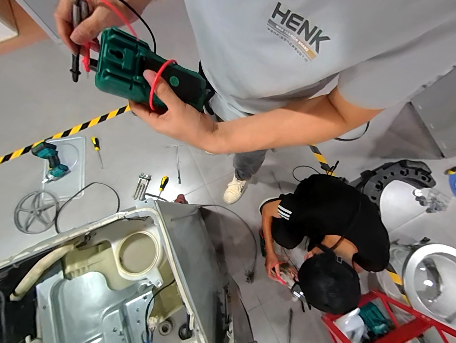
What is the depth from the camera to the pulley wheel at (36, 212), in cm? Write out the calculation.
Opposite edges: (13, 211), (57, 211)
Real size across the line of sight ≈ 29.8 cm
Size in pixels = 57 - 13 = 44 px
Focal length ≈ 190 px
Distance from the camera = focal length * real size / size in pixels = 190 * 29.8 / 44 = 128.7 cm
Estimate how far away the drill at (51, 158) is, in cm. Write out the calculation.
Opposite edges: (43, 141), (57, 180)
Real size across the line of sight ≈ 27.3 cm
Size in pixels = sqrt((57 - 43)^2 + (180 - 141)^2) = 41 px
Distance from the camera = focal length * real size / size in pixels = 190 * 27.3 / 41 = 126.5 cm
